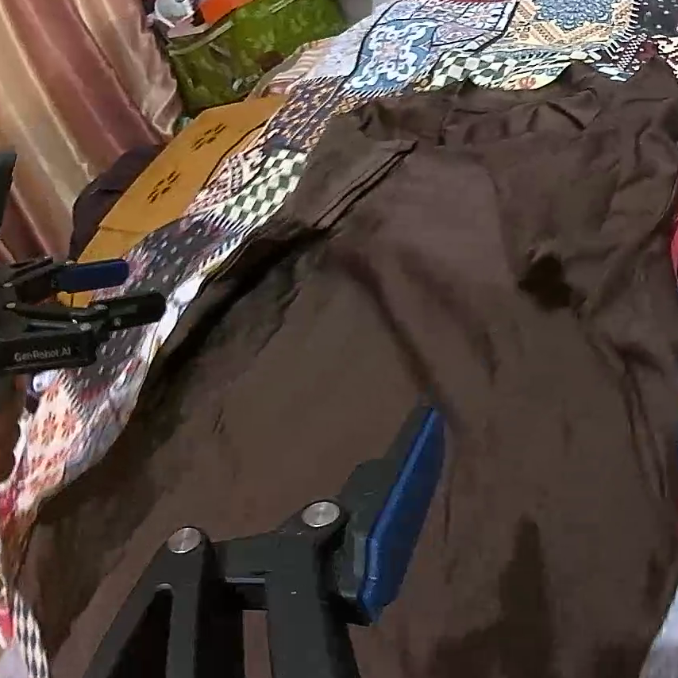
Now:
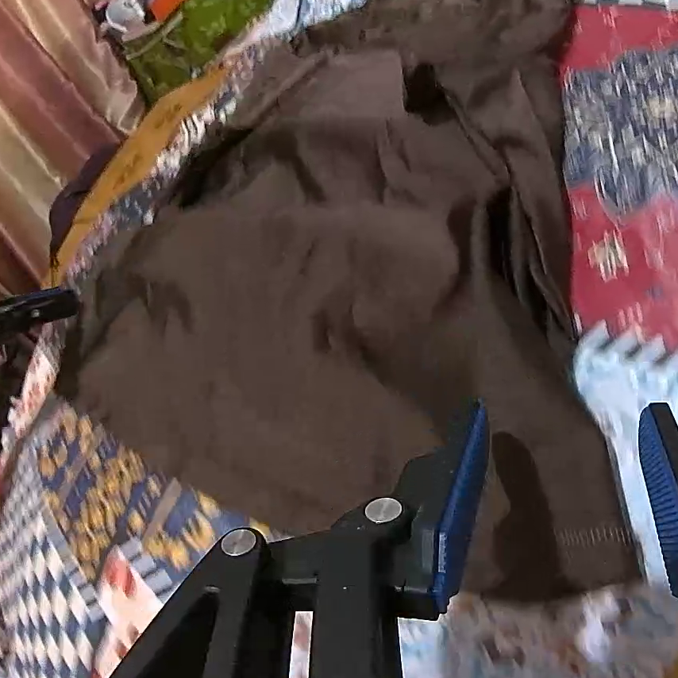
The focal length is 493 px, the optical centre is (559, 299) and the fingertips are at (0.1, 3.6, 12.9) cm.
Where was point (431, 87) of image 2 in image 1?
[555, 279]
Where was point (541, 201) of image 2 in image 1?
[669, 433]
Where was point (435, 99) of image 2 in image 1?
[555, 288]
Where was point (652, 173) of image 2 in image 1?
out of view
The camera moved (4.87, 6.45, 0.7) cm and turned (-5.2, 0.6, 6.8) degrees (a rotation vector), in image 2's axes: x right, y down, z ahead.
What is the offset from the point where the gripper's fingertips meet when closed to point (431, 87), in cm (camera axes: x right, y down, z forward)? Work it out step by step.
Same point in image 1: (555, 279)
Lens distortion: too large to triangulate
Estimated depth ≈ 19.8 cm
Right of the camera ≈ -5.7 cm
Down from the camera ≈ -9.4 cm
From the fingertips = (right, down, depth) − fingertips = (-5.7, -9.4, 19.8) − (0.1, 3.6, 12.9) = (-5.8, -13.0, 6.9) cm
Between the fingers? no
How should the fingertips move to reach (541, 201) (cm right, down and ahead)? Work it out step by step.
Same point in image 1: (669, 433)
Lens distortion: small
Corrected for the turn = (669, 433) rotated by (5.2, -0.6, -6.8) degrees = (674, 373)
Shift in y = 373 − 201 = 172 px
Pixels from centre = 373 − 299 = 74 px
Depth = (focal length × move down − pixels from centre × move ahead) / shift = (493 × 6.45 − 74 × 0.7) / 172 = (3179.85 − 51.8) / 172 = 3128.05 / 172 = 18.2 cm
Right of the camera = (x − centre x) × depth / focal length = (541 − 559) × 18.2 / 493 = -0.7 cm
Down from the camera = (y − centre y) × depth / focal length = (201 − 299) × 18.2 / 493 = -3.6 cm
From the fingertips = (right, down, depth) − fingertips = (-0.7, -3.6, 18.2) − (0.1, 3.6, 12.9) = (-0.8, -7.2, 5.3) cm
Between the fingers? no
